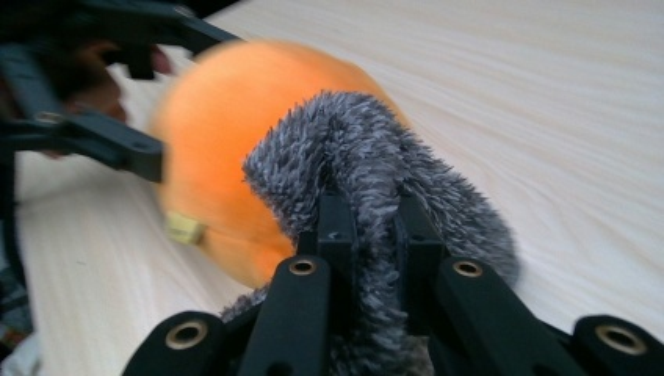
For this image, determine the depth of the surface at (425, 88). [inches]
10.7 inches

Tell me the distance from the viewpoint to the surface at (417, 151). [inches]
5.2 inches

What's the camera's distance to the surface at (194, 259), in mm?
205 millimetres

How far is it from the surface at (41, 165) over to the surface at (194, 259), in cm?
22.6 centimetres

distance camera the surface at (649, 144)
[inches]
7.6 inches

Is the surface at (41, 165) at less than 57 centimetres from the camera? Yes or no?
Yes

